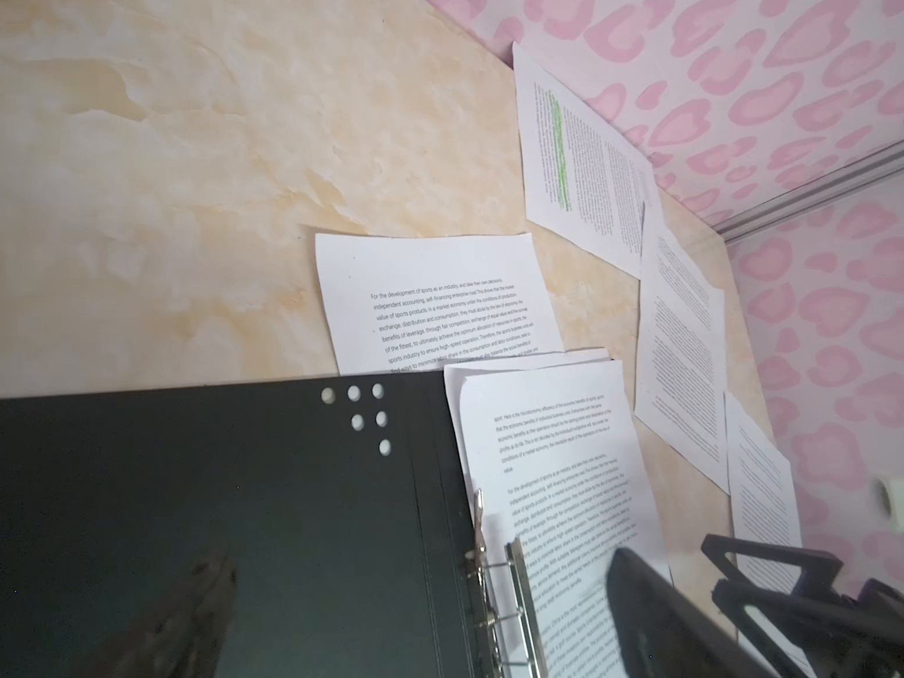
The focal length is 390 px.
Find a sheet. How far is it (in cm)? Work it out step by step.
Pixel: (422, 300)
Edge pixels: (435, 238), (442, 360)
Size in the image = √((442 - 435)² + (360 - 238)²) = 122 px
True size ≈ 8.4 cm
Depth = focal length · true size / size in the image = 390 · 8.4 / 122 = 26.9 cm
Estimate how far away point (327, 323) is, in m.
0.217
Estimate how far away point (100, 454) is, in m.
0.148
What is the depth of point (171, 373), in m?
0.169
